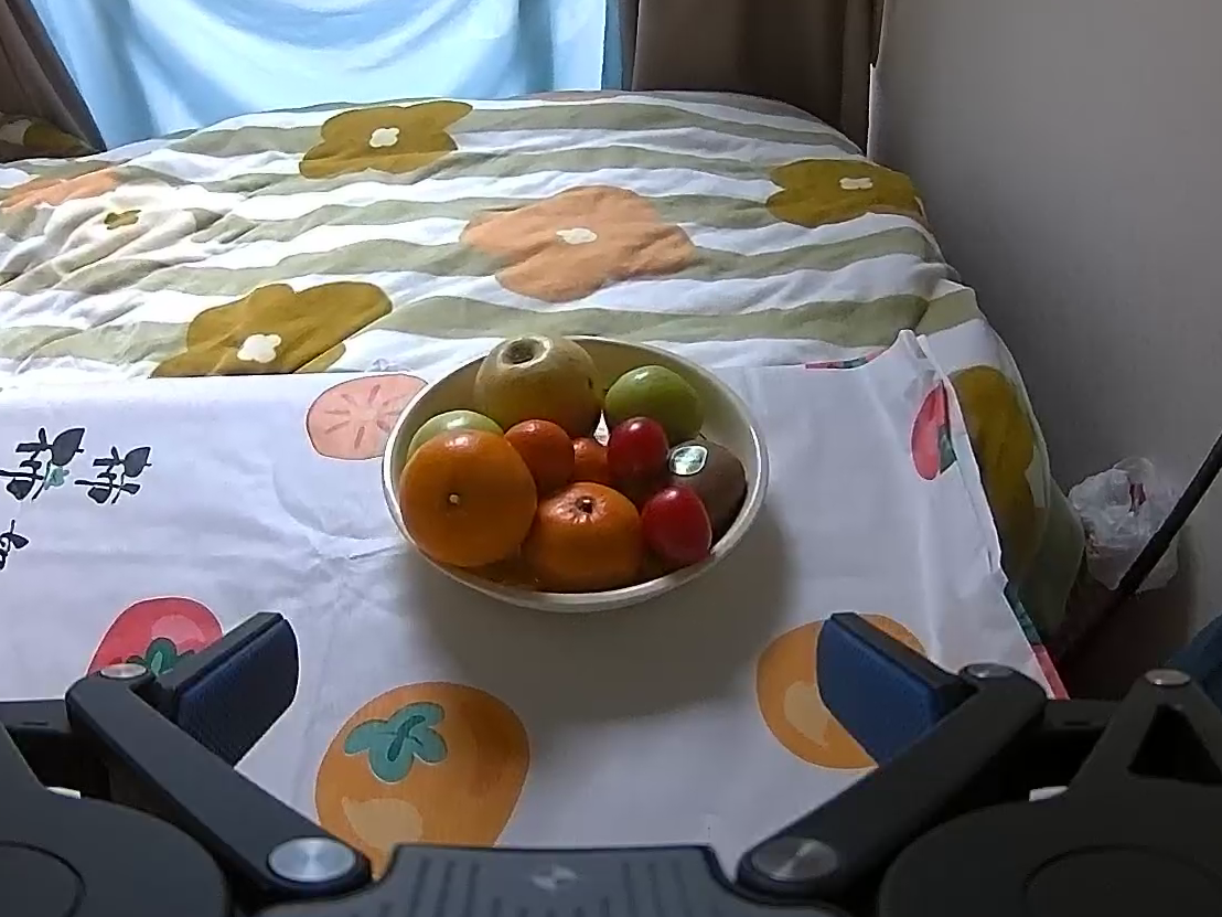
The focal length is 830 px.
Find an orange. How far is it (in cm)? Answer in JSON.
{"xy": [469, 492], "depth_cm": 35.1}
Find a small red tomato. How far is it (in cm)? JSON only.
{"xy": [677, 522], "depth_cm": 37.0}
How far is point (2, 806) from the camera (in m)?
0.05
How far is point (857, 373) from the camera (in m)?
0.52
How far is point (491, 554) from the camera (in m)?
0.36
